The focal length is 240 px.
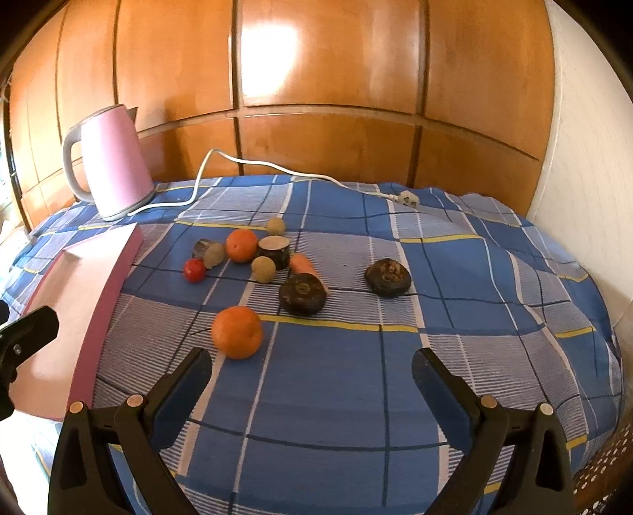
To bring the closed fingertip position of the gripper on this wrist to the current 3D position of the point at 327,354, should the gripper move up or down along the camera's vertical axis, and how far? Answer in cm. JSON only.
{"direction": "down", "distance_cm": 2.6}

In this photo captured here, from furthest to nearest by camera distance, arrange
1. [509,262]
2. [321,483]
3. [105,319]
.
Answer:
[509,262], [105,319], [321,483]

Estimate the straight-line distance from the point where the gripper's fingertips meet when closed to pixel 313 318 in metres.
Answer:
0.089

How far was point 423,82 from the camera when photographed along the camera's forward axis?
0.343m

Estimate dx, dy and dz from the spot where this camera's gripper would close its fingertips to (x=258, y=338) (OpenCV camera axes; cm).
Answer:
(-4.1, 1.0, 4.8)

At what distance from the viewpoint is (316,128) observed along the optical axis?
439mm

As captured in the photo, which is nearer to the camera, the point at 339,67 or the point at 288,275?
the point at 288,275

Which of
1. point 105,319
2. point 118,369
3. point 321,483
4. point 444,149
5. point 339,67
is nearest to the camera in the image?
point 321,483

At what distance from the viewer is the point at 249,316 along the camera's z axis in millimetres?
176

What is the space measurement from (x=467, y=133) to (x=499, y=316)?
16.65 inches

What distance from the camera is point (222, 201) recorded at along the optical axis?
40.7 cm

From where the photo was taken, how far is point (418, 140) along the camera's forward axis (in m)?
0.426

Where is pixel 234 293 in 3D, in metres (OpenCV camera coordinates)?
(-0.079, 0.017, 0.240)

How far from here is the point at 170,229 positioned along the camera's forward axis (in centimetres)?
33.1

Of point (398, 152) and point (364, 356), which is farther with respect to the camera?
point (398, 152)

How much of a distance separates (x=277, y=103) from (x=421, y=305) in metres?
0.463

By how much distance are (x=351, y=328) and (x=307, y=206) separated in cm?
24.5

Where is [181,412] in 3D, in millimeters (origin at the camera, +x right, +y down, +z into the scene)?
(-48, 50, 70)

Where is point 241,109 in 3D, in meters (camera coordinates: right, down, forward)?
(-0.151, -0.363, 0.425)

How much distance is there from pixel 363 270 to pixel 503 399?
0.670 feet

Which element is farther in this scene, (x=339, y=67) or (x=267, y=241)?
(x=339, y=67)

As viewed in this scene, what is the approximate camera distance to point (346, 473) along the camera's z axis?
0.114m

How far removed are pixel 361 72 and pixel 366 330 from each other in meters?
0.471

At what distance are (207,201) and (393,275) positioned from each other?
35.8 cm

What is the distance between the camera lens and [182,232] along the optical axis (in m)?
0.324

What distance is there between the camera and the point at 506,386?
15.0cm

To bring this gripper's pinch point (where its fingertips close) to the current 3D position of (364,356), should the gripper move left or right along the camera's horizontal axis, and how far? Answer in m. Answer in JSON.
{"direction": "right", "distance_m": 0.042}
